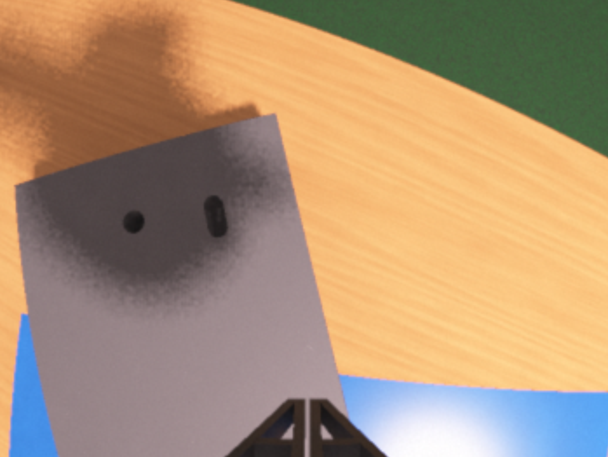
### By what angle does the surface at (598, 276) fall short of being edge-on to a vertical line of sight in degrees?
90 degrees

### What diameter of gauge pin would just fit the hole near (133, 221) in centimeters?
1.1 centimeters

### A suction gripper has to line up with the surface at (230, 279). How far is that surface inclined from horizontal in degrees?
0 degrees

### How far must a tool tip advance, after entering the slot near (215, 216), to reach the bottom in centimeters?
1.5 centimeters

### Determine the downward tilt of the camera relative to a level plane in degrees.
80 degrees

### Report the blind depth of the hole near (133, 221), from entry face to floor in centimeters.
2.0 centimeters

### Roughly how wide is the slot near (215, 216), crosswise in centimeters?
0.9 centimeters

